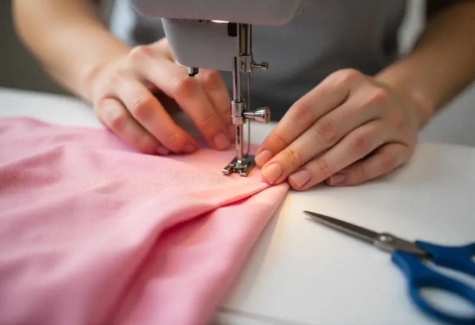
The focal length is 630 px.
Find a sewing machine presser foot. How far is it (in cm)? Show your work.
Position in the image: (240, 166)
Endpoints: (222, 172), (253, 161)
Size in the image = sqrt((253 - 222)**2 + (172 - 161)**2) = 33 px
Physical size ~ 2.2 cm
Distance from the camera = focal length * physical size / size in the image = 630 * 2.2 / 33 = 42.0 cm
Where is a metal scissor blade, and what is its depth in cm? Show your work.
Position in the image: (344, 227)
Endpoints: (303, 212), (376, 238)
Size in the image = sqrt((376 - 303)**2 + (238 - 212)**2) = 77 px
Physical size ~ 4.4 cm
Distance from the camera = focal length * physical size / size in the image = 630 * 4.4 / 77 = 36.0 cm
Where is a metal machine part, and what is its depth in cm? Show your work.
Position in the image: (240, 103)
Endpoints: (242, 175), (246, 23)
Size in the image = sqrt((246 - 242)**2 + (175 - 23)**2) = 152 px
Physical size ~ 9.5 cm
Distance from the camera = focal length * physical size / size in the image = 630 * 9.5 / 152 = 39.4 cm
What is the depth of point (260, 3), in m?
0.347
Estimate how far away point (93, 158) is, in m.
0.413
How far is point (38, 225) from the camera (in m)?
0.341
